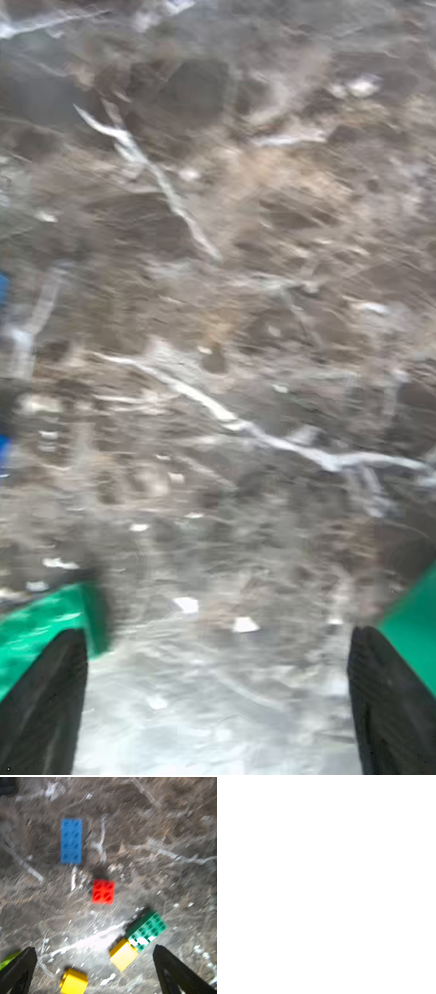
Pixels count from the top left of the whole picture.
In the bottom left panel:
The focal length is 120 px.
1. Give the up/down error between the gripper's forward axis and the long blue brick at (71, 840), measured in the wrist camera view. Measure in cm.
Offset is 5.5 cm up.
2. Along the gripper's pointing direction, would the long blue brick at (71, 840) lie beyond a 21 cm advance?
No
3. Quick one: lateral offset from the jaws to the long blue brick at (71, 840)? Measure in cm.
3.3 cm left, approximately.
